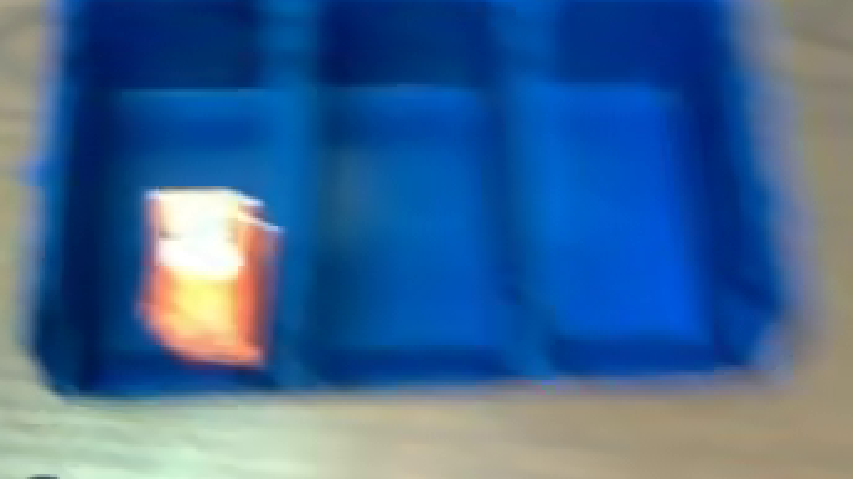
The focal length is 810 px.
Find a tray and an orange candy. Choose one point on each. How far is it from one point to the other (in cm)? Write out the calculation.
Tray: at (397, 8), depth ≈ 36.2 cm
Orange candy: at (207, 276), depth ≈ 34.2 cm
Gap across the image ≈ 14.5 cm
Depth gap = 36.2 - 34.2 = 2.0 cm
Straight-line distance = √(gap across the image² + depth gap²) = √(14.5² + 2.0²) = 14.6 cm
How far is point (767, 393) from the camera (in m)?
0.39
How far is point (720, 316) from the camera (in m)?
0.37
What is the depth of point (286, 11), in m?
0.35
